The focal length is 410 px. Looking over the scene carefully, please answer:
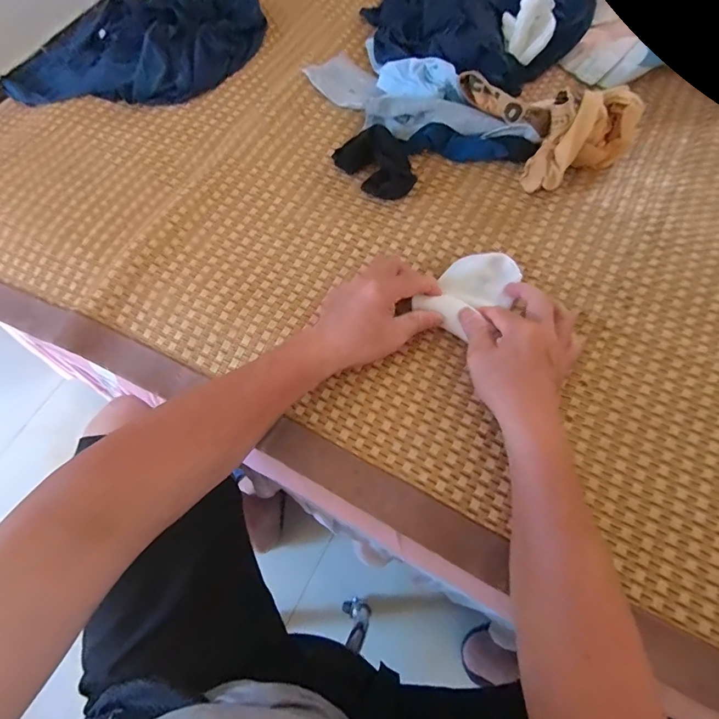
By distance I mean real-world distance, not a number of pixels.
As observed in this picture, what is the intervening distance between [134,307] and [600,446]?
53.5 cm

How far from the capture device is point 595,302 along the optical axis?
0.464 metres

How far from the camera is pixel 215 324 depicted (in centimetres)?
47.0

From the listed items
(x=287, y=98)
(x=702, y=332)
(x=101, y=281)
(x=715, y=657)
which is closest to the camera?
(x=715, y=657)

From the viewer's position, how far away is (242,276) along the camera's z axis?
492 millimetres

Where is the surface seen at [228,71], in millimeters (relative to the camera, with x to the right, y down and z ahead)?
(-199, -435, 619)

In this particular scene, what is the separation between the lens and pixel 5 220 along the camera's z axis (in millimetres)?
539

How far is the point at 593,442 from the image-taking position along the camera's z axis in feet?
1.350

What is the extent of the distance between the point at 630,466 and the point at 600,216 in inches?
11.82

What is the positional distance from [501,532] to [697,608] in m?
0.167

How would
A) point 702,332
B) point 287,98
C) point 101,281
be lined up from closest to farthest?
point 702,332 → point 101,281 → point 287,98

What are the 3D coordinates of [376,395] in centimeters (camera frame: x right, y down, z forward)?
(1.9, 3.9, 43.9)

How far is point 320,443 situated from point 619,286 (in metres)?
0.382

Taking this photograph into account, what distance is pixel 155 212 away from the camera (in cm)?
53.0

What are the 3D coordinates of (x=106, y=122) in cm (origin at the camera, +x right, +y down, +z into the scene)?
(-36.9, -34.5, 59.7)

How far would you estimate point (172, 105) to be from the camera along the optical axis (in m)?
0.605

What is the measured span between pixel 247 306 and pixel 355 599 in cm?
65.2

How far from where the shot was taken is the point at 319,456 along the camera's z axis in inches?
16.55

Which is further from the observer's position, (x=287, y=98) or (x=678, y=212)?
(x=287, y=98)

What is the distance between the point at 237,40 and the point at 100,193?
1.062 ft

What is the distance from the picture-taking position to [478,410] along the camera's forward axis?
16.78 inches

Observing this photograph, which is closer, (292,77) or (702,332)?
(702,332)

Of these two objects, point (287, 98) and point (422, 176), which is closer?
point (422, 176)
